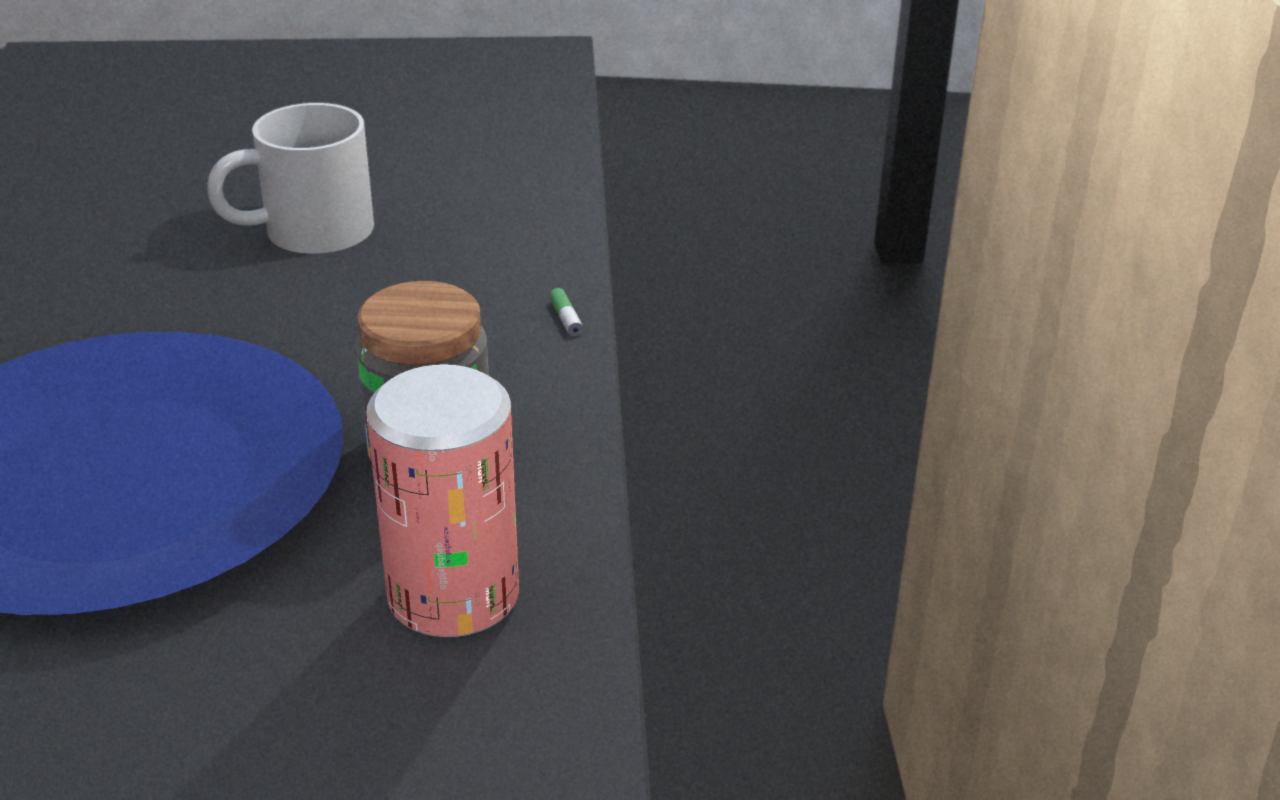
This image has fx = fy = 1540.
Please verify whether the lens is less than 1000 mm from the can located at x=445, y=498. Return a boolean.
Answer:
True
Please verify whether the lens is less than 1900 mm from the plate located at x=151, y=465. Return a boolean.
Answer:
True
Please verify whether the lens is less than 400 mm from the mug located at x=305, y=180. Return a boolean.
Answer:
False
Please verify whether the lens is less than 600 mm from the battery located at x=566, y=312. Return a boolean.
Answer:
False
